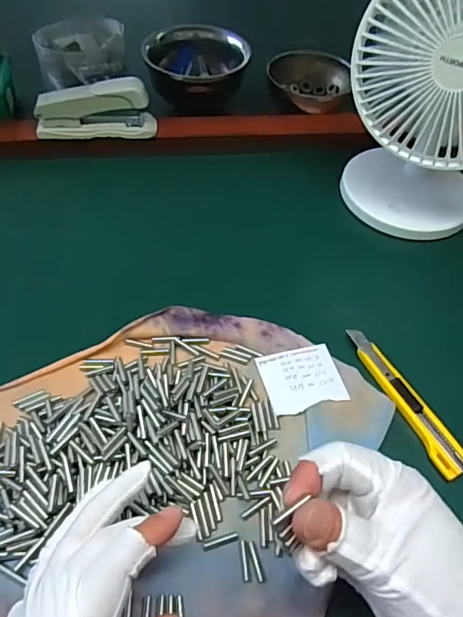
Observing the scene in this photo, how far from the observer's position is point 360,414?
1.204ft

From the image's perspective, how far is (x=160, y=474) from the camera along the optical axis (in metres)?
0.324

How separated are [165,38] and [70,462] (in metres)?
0.489

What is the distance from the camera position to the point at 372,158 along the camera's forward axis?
0.535m

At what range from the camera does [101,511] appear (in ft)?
0.877

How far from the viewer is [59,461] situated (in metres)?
0.323

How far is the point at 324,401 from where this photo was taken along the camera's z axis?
0.375 m

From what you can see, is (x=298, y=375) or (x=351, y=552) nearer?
(x=351, y=552)

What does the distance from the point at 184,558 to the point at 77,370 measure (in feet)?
0.519

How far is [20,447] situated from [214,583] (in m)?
0.151

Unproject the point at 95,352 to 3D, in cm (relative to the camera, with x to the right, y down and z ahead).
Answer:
(-10.8, 3.5, 39.1)

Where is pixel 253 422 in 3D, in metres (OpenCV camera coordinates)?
(0.016, 0.082, 0.356)

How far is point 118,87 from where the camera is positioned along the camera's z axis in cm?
49.5

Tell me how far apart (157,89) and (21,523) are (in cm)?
49.3

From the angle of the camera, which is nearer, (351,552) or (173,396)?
(351,552)

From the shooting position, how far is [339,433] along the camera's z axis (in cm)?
35.7

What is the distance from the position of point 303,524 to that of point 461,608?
7.4cm

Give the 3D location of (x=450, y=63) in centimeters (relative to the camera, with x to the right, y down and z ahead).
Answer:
(16.9, -19.0, 38.2)

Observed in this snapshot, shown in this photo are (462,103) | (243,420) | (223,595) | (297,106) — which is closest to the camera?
(223,595)

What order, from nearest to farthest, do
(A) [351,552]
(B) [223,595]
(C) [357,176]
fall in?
(A) [351,552]
(B) [223,595]
(C) [357,176]

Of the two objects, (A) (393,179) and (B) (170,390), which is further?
(A) (393,179)

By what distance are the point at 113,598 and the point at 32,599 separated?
0.044 meters

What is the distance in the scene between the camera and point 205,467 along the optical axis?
332 mm
